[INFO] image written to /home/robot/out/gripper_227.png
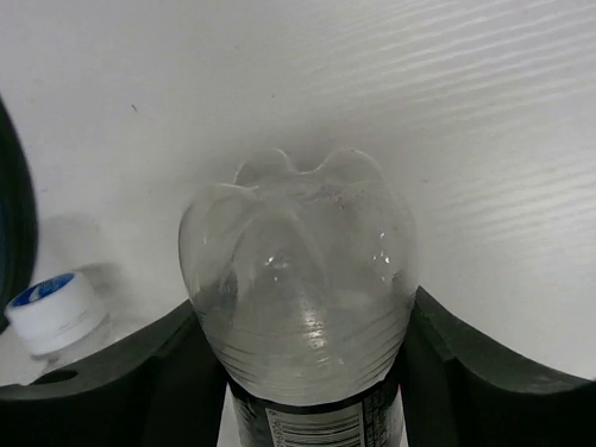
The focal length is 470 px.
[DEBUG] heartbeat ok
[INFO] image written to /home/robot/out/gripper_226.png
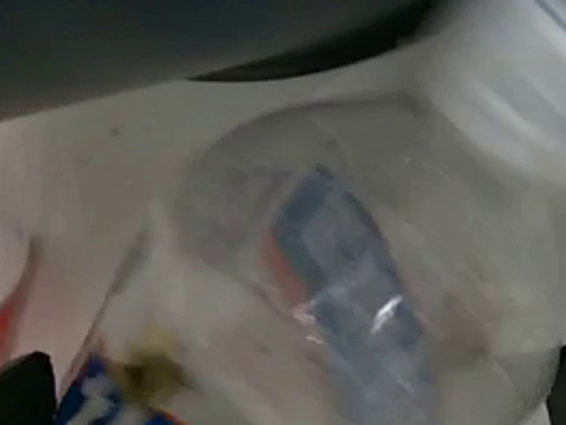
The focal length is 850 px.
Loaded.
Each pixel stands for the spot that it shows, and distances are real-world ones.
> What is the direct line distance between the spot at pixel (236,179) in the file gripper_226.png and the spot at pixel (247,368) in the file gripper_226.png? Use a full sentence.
Between the spot at pixel (236,179) in the file gripper_226.png and the spot at pixel (247,368) in the file gripper_226.png, the distance is 3.3 cm.
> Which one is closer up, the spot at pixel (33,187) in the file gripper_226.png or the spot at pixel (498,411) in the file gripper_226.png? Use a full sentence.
For the spot at pixel (33,187) in the file gripper_226.png versus the spot at pixel (498,411) in the file gripper_226.png, closer to the camera is the spot at pixel (498,411) in the file gripper_226.png.
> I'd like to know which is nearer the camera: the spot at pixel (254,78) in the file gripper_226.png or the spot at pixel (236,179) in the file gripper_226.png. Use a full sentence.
Checking the spot at pixel (254,78) in the file gripper_226.png against the spot at pixel (236,179) in the file gripper_226.png, the one with less depth is the spot at pixel (236,179) in the file gripper_226.png.
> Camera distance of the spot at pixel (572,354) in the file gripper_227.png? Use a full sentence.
Measured from the camera, the spot at pixel (572,354) in the file gripper_227.png is 20.1 cm away.
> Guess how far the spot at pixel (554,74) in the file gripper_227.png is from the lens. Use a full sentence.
The distance from the camera to the spot at pixel (554,74) in the file gripper_227.png is 15.8 cm.
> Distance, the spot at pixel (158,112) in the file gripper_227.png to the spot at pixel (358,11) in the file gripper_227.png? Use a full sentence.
The actual distance between the spot at pixel (158,112) in the file gripper_227.png and the spot at pixel (358,11) in the file gripper_227.png is close to 8.5 cm.
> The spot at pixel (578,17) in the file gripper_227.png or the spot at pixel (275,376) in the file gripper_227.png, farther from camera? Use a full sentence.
From the camera's viewpoint, the farther of the spot at pixel (578,17) in the file gripper_227.png and the spot at pixel (275,376) in the file gripper_227.png is the spot at pixel (578,17) in the file gripper_227.png.
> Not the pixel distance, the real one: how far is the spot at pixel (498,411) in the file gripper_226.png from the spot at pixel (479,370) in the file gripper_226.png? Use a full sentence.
The straight-line distance between the spot at pixel (498,411) in the file gripper_226.png and the spot at pixel (479,370) in the file gripper_226.png is 0.8 cm.
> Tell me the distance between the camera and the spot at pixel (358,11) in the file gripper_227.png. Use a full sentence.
The distance between the lens and the spot at pixel (358,11) in the file gripper_227.png is 16.0 cm.
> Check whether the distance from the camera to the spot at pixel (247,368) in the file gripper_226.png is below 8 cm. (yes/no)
No.
